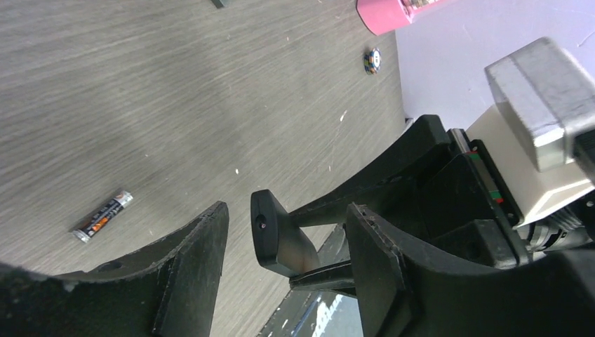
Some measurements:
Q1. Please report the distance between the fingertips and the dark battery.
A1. 14.1 centimetres

